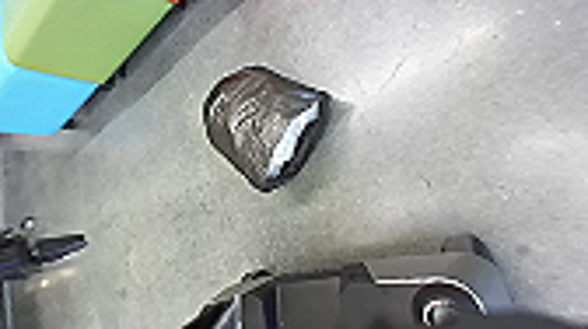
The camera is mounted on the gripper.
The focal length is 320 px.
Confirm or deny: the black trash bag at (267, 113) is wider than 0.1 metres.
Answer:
yes
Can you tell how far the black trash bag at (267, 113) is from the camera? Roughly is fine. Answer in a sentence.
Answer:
From the lens, the black trash bag at (267, 113) is about 0.79 metres away.
